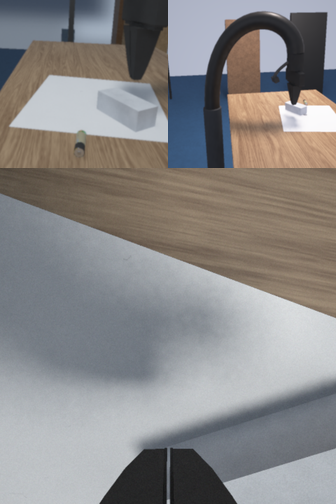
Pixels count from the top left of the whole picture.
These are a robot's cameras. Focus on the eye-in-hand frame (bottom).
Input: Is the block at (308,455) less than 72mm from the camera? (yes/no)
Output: No
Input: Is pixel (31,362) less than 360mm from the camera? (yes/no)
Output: Yes
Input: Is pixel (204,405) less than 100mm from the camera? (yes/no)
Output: No
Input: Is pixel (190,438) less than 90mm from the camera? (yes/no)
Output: No
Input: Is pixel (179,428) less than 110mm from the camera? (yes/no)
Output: No
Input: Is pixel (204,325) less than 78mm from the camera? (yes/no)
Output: No
